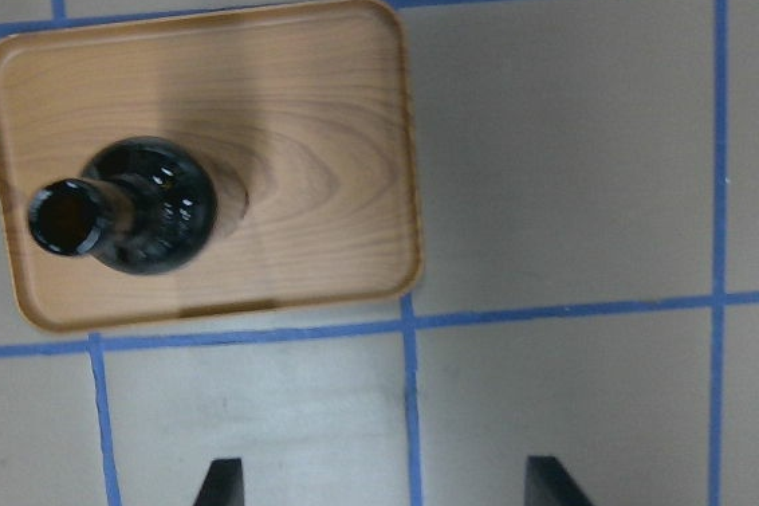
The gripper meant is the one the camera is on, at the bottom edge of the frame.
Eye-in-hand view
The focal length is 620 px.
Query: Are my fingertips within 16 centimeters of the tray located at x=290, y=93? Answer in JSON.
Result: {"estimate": false}
